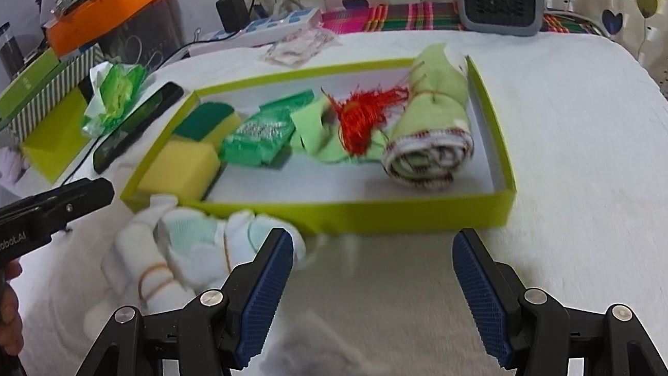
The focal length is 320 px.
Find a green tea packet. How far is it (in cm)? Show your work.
Pixel: (264, 138)
Endpoints: (235, 164), (312, 91)
Apparent size = √((312 - 235)² + (164 - 91)²) = 106 px
True size ≈ 8.4 cm
Depth = focal length × true size / apparent size = 320 × 8.4 / 106 = 25.4 cm
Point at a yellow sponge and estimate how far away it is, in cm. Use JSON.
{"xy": [182, 166], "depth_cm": 20.9}
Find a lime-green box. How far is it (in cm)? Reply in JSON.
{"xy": [351, 213], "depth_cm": 16.7}
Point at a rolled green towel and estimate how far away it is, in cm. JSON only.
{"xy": [432, 138], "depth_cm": 17.1}
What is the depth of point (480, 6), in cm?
36.0
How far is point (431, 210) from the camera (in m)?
0.160
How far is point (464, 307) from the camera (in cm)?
14.3
